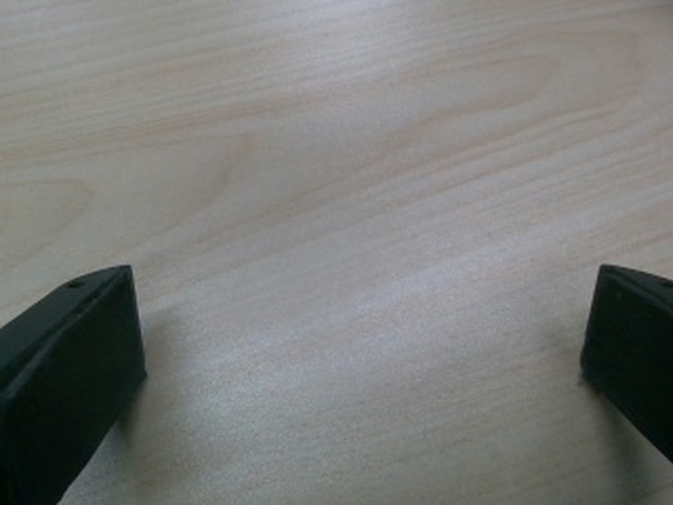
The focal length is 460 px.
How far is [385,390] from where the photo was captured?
10.1cm

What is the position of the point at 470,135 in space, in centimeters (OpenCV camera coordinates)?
(3.8, -3.4, 13.4)

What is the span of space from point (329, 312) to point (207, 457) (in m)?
0.041

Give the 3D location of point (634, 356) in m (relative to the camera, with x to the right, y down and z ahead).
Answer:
(0.046, 0.016, 0.072)

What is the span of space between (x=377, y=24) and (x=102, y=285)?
0.125 metres

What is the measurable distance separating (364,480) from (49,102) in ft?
0.449

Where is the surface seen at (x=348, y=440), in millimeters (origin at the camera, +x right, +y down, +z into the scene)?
(2, 40, 96)

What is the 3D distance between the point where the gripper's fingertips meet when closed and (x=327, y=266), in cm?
0.8

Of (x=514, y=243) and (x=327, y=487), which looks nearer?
(x=327, y=487)

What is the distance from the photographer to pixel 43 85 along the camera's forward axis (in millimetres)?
136

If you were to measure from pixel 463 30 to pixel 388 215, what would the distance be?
0.079 metres

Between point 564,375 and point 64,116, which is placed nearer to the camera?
point 564,375

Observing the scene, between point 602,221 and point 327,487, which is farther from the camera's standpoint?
point 602,221

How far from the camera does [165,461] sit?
0.092 metres

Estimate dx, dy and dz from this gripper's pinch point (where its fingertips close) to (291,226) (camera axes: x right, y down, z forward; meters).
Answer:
(-0.016, -0.014, 0.004)

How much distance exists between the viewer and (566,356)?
10.6 centimetres

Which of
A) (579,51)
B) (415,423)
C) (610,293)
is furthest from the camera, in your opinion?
(579,51)

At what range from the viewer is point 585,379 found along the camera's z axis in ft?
0.342

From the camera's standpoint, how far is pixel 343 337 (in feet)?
0.346

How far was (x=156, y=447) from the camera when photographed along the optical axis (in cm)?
9.3

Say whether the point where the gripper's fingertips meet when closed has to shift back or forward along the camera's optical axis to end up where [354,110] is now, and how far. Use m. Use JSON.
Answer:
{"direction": "forward", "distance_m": 0.023}

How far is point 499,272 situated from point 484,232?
0.011 metres

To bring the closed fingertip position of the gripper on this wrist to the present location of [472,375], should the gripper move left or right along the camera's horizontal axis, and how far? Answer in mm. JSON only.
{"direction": "right", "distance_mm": 26}

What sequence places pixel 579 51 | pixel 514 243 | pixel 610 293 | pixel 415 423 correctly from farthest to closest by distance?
1. pixel 579 51
2. pixel 514 243
3. pixel 415 423
4. pixel 610 293

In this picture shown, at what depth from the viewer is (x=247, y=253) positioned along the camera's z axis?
114 mm

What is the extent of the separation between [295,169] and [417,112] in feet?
0.136

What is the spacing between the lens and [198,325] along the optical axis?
0.105 metres
